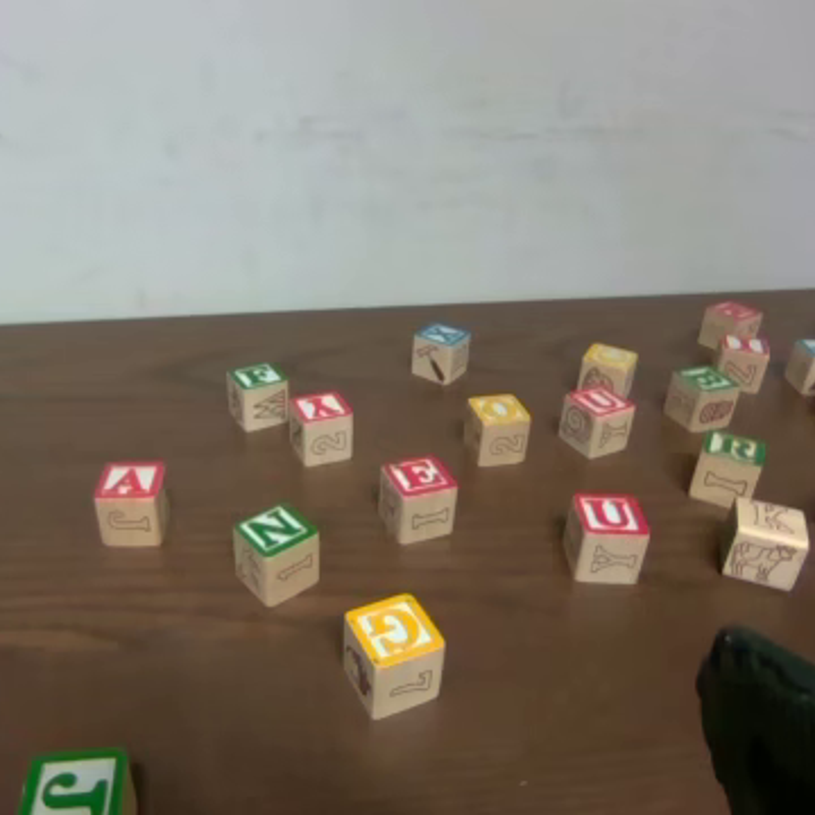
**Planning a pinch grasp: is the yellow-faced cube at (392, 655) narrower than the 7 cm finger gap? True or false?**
true

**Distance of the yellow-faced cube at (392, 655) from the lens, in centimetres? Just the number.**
27.3

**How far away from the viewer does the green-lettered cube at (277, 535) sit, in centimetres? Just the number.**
33.0

